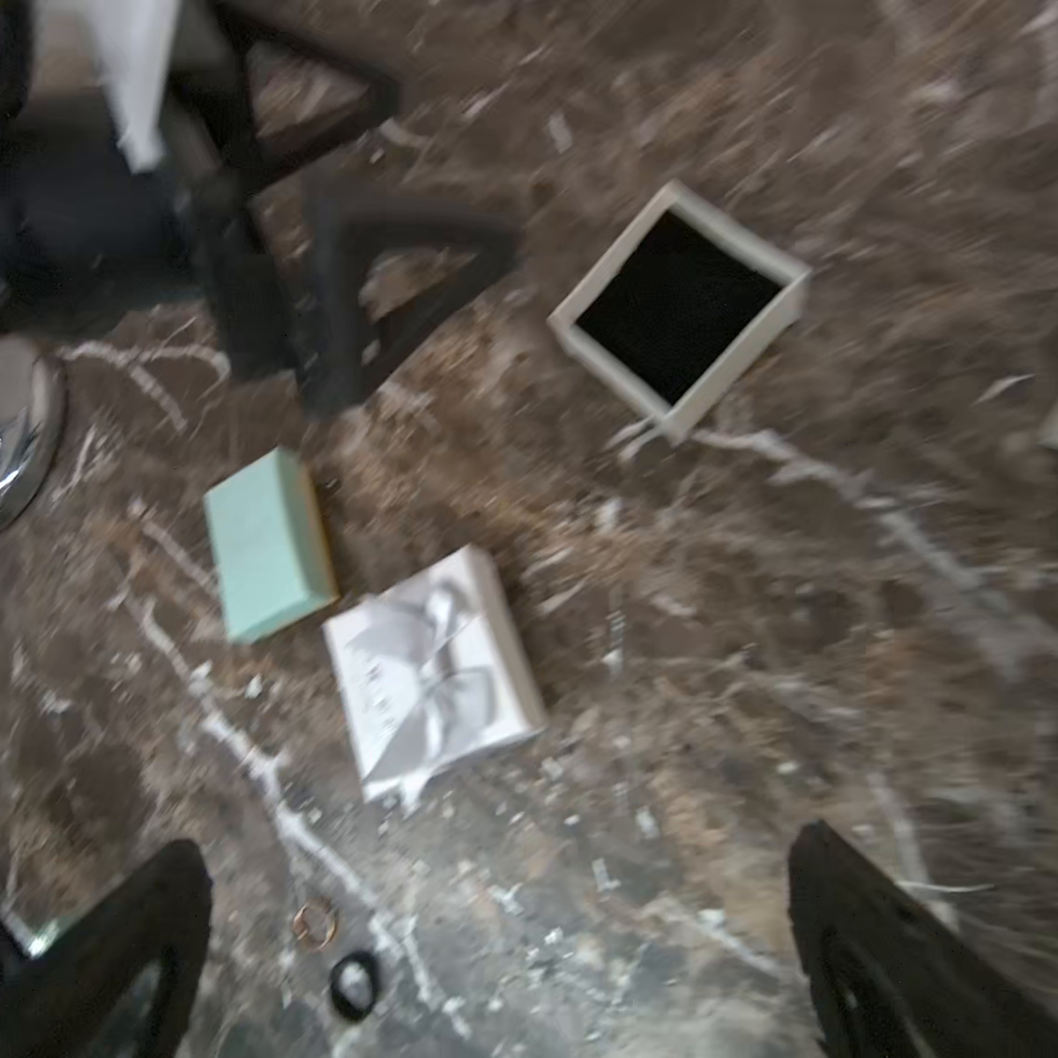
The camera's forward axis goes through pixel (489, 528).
Operator: so where's the white ribboned lid relative to the camera? x, y, z please, in m, axes x forward, y left, z up.
Robot: 0.236, 0.026, -0.055
